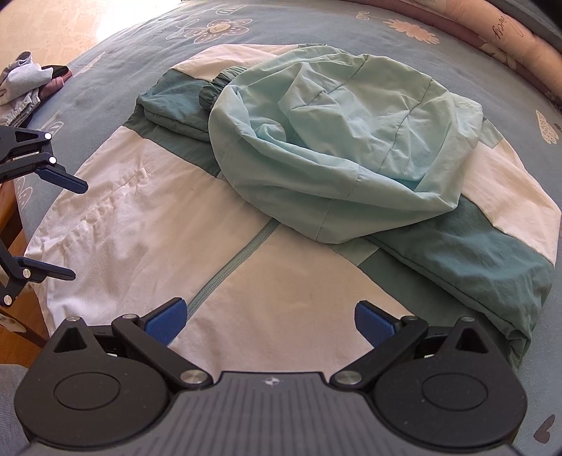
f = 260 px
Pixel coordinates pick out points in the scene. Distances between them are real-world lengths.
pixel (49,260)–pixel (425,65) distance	643 millimeters
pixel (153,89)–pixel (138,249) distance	236 millimeters
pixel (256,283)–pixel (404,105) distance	232 millimeters
